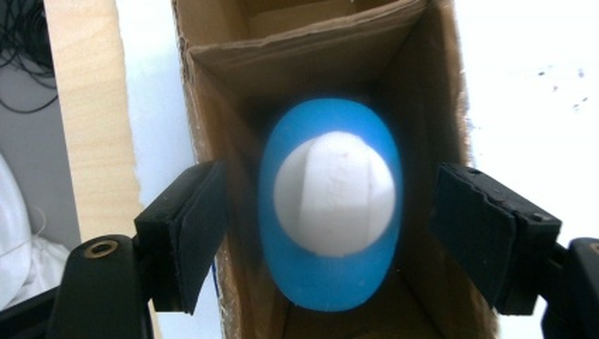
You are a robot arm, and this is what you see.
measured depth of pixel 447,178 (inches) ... 3.5
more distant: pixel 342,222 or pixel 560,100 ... pixel 560,100
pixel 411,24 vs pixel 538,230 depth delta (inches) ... 2.4
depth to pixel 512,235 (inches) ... 2.6
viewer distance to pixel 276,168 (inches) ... 4.5
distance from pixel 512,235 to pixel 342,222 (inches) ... 2.0
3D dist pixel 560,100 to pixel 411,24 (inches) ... 8.7
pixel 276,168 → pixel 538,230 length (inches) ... 3.1
